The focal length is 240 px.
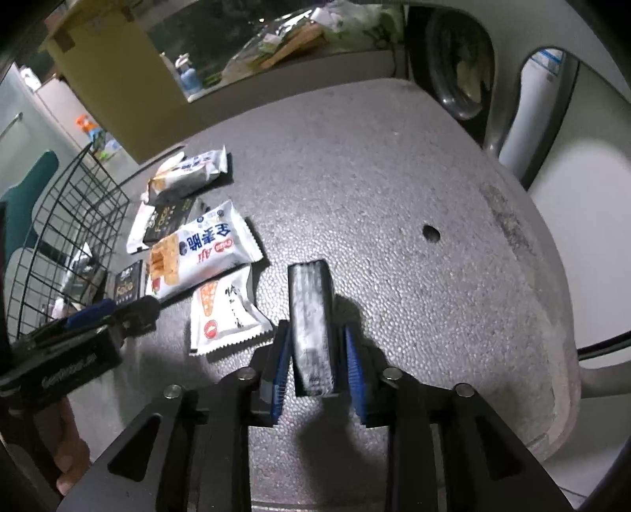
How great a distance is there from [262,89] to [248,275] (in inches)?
31.52

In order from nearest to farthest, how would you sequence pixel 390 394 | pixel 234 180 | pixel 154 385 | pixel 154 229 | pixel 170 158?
pixel 390 394, pixel 154 385, pixel 154 229, pixel 234 180, pixel 170 158

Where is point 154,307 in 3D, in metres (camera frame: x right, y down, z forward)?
(-0.116, 0.031, 0.148)

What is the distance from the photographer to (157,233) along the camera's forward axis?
0.196 meters

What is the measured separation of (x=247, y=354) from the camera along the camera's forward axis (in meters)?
0.153

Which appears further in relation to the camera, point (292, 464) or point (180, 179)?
point (180, 179)

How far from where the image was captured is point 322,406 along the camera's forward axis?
130 mm

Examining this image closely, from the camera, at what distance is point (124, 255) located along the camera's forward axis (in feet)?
0.770

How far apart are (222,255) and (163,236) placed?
0.268 ft

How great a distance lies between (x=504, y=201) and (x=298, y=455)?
9.69 inches

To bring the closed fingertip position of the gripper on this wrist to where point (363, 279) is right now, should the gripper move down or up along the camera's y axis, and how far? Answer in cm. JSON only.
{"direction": "up", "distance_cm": 2.7}

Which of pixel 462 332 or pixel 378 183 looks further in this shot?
pixel 378 183

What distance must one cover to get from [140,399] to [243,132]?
32.2 centimetres

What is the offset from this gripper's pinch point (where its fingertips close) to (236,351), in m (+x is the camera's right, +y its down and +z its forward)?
(-0.055, 0.024, 0.027)

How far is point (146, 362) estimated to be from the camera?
0.168 m

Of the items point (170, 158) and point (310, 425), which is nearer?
point (310, 425)

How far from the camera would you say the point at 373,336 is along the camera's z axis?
5.56 inches

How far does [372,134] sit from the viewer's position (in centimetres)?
21.5

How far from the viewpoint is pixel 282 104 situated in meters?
0.280

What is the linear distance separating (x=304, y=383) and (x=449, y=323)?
96 mm

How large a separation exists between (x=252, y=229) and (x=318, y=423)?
155mm

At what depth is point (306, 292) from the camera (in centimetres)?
11.3

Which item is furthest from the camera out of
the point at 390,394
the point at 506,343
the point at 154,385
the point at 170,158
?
the point at 170,158

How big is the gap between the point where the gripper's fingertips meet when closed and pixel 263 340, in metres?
0.046

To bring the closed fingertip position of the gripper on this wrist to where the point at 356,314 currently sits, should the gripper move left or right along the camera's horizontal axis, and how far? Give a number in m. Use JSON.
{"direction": "right", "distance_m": 0.025}

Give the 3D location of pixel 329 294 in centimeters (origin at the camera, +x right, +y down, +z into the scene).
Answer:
(0.7, 1.4, 11.4)

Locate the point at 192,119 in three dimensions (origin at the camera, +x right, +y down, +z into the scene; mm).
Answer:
(-436, -522, 677)
